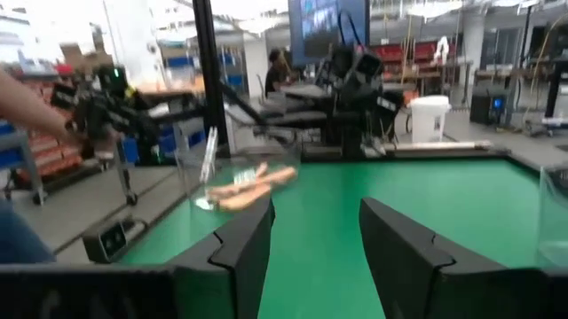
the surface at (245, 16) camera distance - 417 cm
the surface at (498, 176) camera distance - 60 cm
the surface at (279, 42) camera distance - 424 cm
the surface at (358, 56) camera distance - 58 cm
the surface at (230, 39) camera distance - 428 cm
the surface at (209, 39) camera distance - 70 cm
